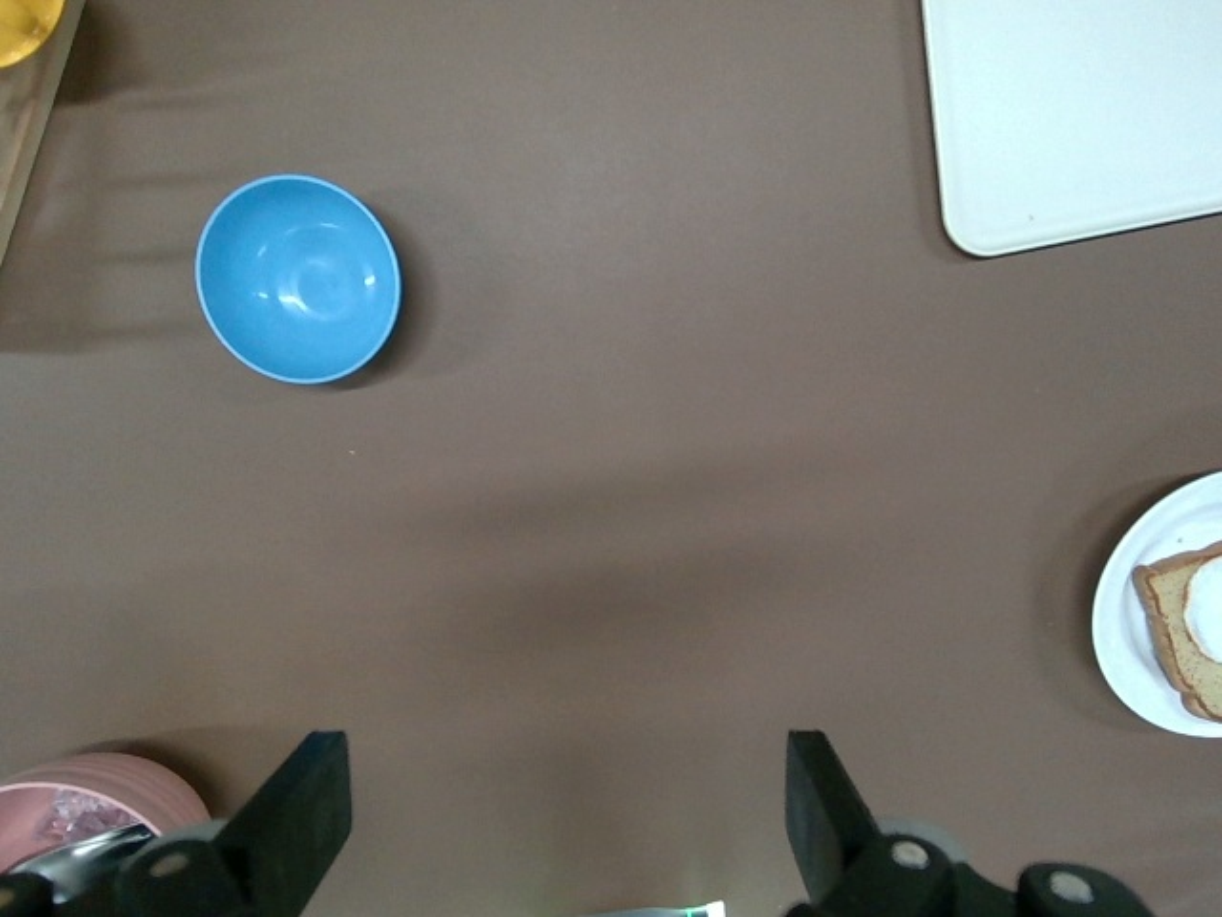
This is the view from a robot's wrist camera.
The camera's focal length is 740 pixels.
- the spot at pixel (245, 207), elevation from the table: 1.7 in
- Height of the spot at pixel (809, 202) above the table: 0.0 in
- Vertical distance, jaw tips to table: 16.1 in
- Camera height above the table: 22.0 in
